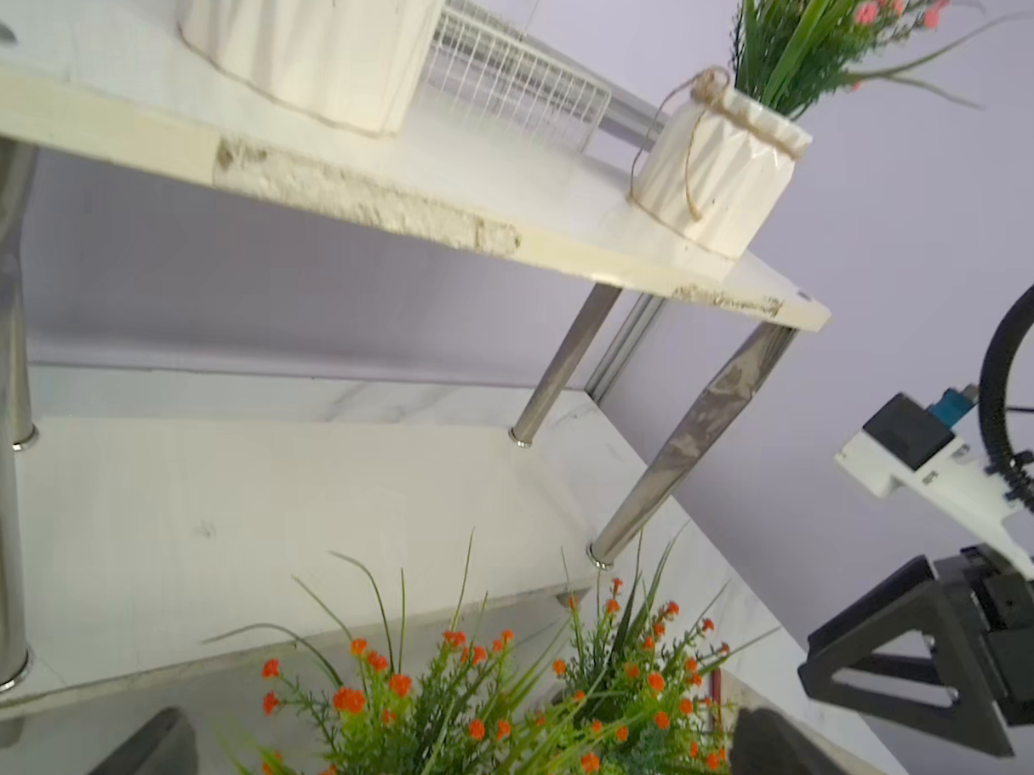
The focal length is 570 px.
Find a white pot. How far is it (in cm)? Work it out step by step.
Pixel: (310, 8)
Endpoints: (178, 13), (436, 25)
Apparent size = √((436 − 178)² + (25 − 13)²) = 258 px
Real size ≈ 8.9 cm
Depth = focal length × real size ÷ apparent size = 570 × 8.9 ÷ 258 = 19.7 cm
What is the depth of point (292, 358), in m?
0.688
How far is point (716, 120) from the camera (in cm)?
35.4
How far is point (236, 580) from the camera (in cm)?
38.0
